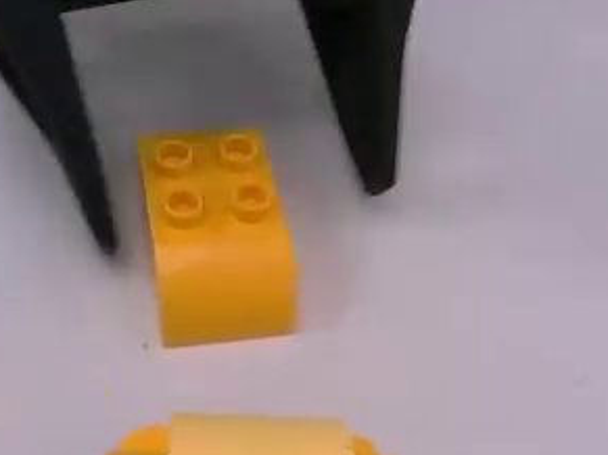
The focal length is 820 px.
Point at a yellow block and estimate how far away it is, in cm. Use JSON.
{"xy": [226, 266], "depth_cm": 18.6}
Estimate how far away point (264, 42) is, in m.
0.260
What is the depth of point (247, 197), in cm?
19.5
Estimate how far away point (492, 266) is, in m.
0.213
